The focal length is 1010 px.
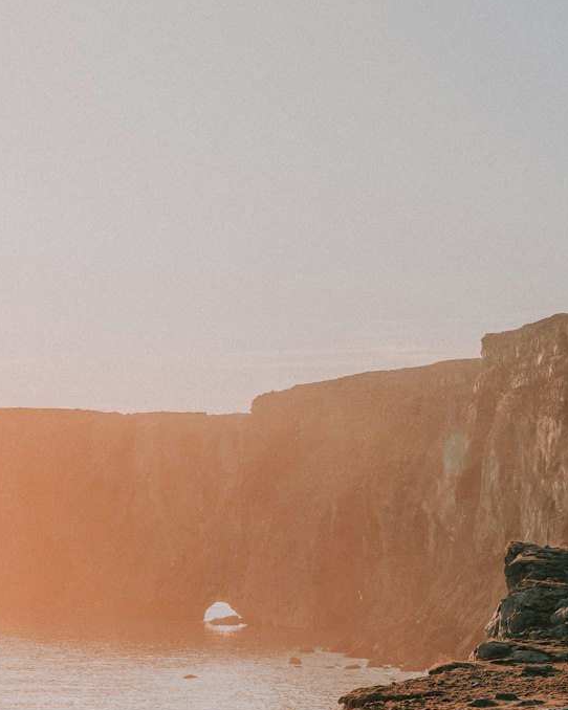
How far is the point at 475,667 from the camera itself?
4236 centimetres

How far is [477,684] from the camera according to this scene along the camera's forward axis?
39605 millimetres

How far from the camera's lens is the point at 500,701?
3655 centimetres

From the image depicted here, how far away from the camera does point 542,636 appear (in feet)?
151

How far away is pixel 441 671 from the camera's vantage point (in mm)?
42576

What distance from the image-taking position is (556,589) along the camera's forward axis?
49.6 metres
